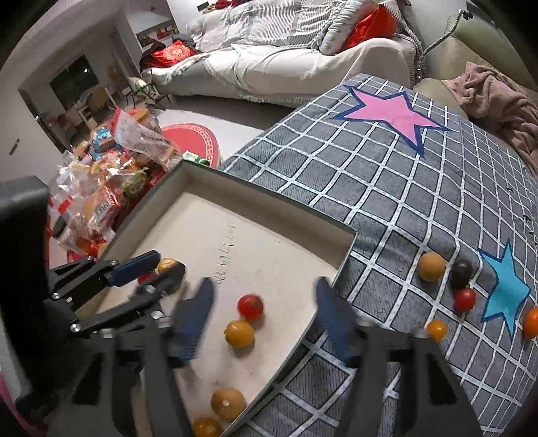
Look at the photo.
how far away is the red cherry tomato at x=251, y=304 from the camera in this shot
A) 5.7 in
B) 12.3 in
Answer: A) 5.7 in
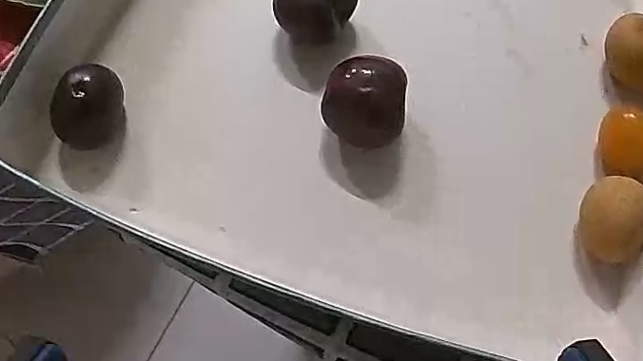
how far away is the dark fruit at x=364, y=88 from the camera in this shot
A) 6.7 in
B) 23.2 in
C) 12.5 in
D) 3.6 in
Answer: A) 6.7 in
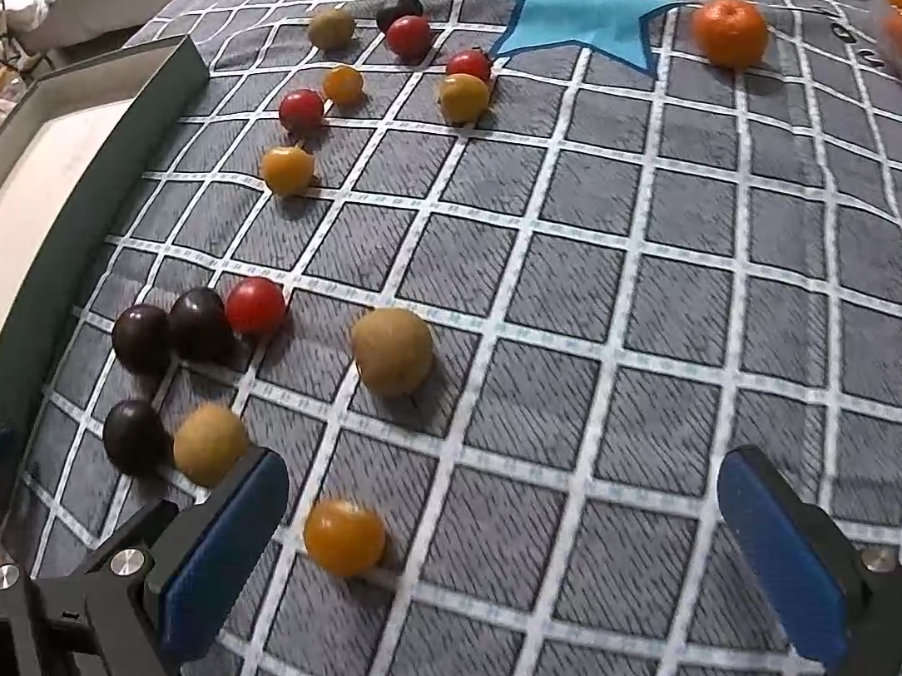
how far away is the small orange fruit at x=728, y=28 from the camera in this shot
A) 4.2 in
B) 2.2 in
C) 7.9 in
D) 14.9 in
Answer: C) 7.9 in
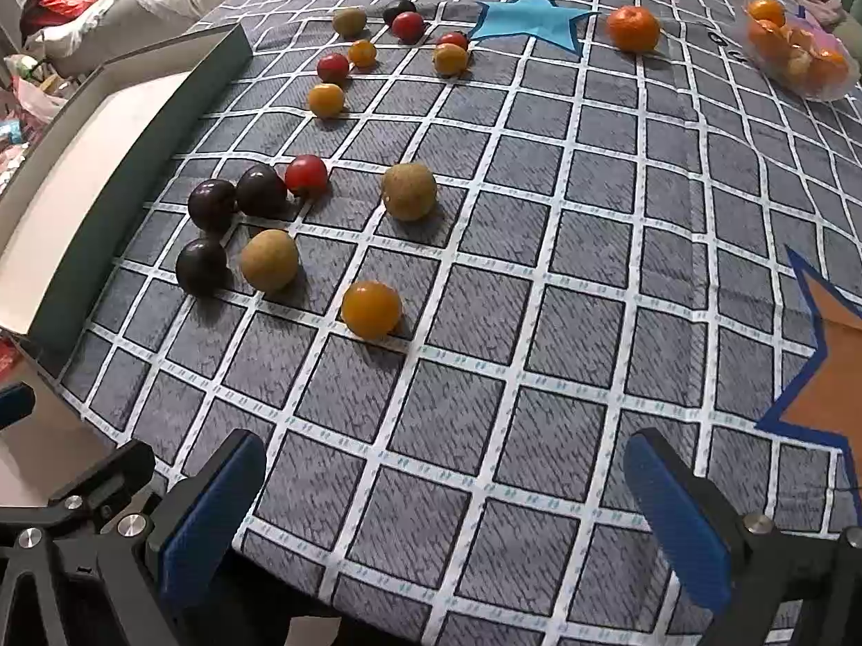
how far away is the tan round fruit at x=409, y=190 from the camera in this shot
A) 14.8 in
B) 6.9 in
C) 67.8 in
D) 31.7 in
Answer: B) 6.9 in
